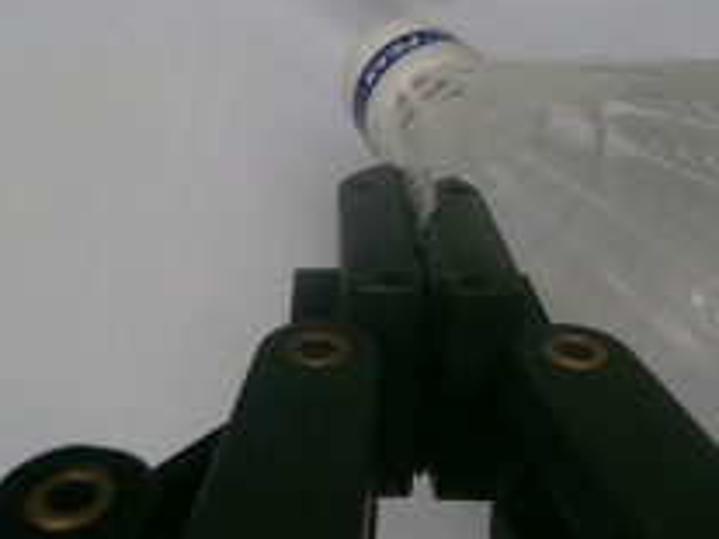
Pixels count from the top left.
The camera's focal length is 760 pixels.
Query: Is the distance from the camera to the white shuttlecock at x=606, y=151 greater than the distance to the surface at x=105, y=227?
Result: no
